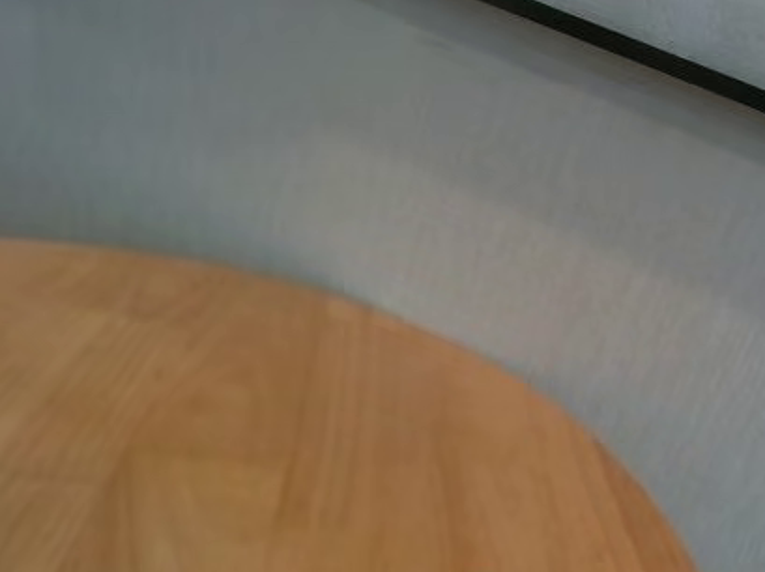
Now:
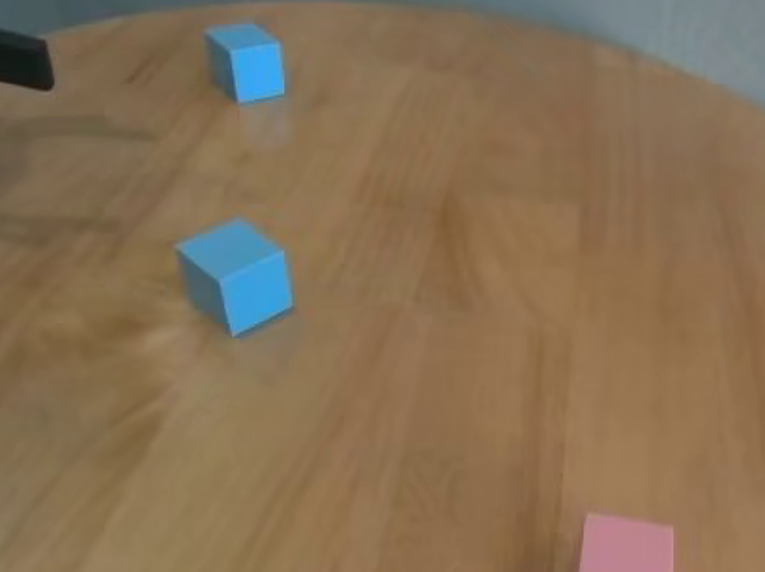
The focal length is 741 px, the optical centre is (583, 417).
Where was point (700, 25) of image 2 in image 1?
[432, 285]
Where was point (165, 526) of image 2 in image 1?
out of view
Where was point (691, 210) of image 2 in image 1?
[410, 471]
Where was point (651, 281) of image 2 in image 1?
[355, 555]
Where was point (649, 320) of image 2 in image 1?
out of view
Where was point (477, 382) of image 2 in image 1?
out of view
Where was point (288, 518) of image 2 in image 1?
out of view
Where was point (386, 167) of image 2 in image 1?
[46, 429]
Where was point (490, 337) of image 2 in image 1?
out of view
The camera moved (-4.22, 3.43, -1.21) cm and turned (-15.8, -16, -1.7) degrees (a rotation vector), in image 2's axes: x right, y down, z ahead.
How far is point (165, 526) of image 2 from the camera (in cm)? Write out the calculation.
In image 1: out of view, so can't triangulate
Depth by eye ~ 24.7 cm
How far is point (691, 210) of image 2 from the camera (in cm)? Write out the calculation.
In image 1: (410, 471)
Lens distortion: small
With the camera's turn undone = (410, 471) rotated by (15.8, 16, 1.7) degrees = (622, 262)
Shift in x = 622 - 691 = -69 px
Pixels from centre = 622 - 583 = 39 px
Depth = (focal length * move right - pixels from centre * move ahead) / shift = (741 * (-4.22) - 39 * (-1.21)) / (-69) = (-3127.02 - (-47.19)) / (-69) = -3079.83 / (-69) = 44.6 cm
